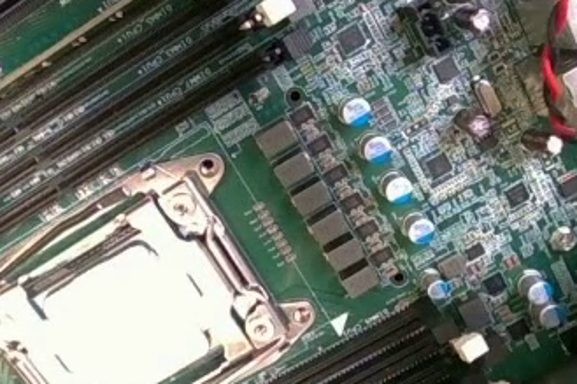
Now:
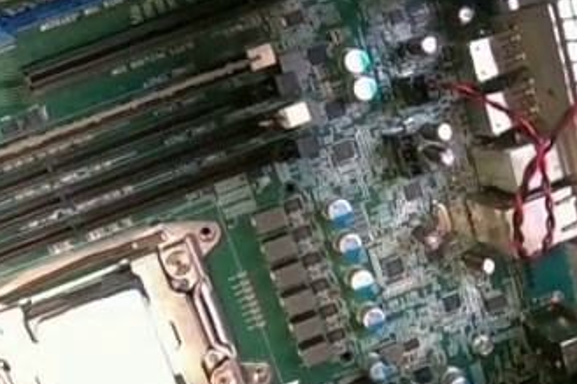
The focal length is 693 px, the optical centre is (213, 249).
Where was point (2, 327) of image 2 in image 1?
[7, 309]
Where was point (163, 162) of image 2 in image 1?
[141, 94]
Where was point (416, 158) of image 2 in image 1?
[441, 29]
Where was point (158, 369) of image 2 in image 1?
[185, 326]
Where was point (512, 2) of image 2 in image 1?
out of view
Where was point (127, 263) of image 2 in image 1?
[124, 218]
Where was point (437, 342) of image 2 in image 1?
[506, 244]
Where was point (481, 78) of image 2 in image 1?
out of view
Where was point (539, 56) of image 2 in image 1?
out of view
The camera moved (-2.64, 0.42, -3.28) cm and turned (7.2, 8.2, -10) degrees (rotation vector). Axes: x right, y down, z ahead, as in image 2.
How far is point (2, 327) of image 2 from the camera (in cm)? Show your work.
In image 1: (7, 309)
Lens distortion: small
With the camera's turn undone = (7, 309) rotated by (-7.2, -8.2, 10) degrees = (-127, 355)
Disparity in x = -127 - 2 = -129 px
Pixels from centre = -127 - 213 = -340 px
Depth = (focal length * move right - pixels from centre * move ahead) / disparity = (693 * (-2.64) - (-340) * (-3.28)) / (-129) = (-1829.52 - 1115.2) / (-129) = -2944.72 / (-129) = 22.8 cm
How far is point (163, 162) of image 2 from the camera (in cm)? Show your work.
In image 1: (141, 94)
Lens distortion: small
With the camera's turn undone = (141, 94) rotated by (-7.2, -8.2, 10) degrees = (62, 162)
Disparity in x = 62 - 163 = -101 px
Pixels from centre = 62 - 213 = -151 px
Depth = (focal length * move right - pixels from centre * move ahead) / disparity = (693 * (-2.64) - (-151) * (-3.28)) / (-101) = (-1829.52 - 495.28) / (-101) = -2324.8 / (-101) = 23.0 cm
